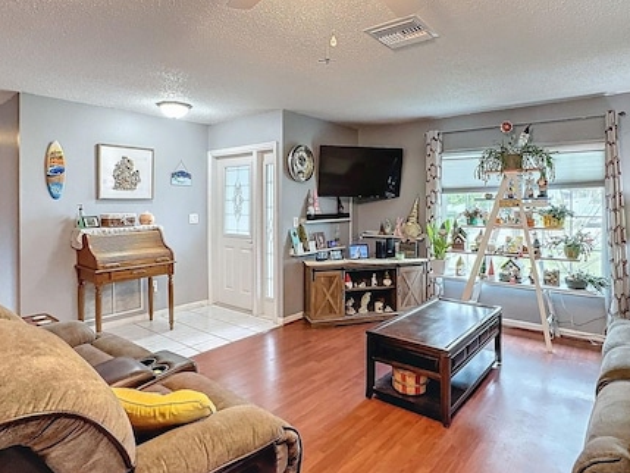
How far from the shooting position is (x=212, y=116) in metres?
4.80

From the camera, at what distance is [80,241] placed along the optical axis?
4212mm

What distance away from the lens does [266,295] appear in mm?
4964

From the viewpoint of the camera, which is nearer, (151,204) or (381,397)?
(381,397)

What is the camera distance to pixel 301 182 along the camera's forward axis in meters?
4.77

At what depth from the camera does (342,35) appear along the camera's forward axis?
238 cm

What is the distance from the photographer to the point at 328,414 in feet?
8.94

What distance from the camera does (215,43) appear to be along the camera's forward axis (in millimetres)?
2532

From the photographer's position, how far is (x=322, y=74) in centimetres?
315

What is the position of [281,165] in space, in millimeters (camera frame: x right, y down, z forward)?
(-368, -835, 4472)

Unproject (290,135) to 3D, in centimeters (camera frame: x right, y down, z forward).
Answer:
(-28, -120, 455)

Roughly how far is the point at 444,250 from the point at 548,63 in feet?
7.69

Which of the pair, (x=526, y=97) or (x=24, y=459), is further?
(x=526, y=97)

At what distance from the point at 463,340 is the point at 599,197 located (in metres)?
2.53

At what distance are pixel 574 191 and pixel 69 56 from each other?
4743 millimetres

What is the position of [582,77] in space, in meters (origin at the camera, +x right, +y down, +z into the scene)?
(2.26, -1.35, 3.05)

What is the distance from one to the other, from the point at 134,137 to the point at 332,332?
3226 mm

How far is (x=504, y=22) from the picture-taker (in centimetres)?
212

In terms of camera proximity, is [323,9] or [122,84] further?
[122,84]

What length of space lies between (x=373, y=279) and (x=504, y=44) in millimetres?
2986

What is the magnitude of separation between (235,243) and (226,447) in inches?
158

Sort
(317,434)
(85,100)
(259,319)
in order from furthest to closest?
(259,319), (85,100), (317,434)

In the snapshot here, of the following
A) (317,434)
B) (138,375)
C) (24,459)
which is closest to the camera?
(24,459)
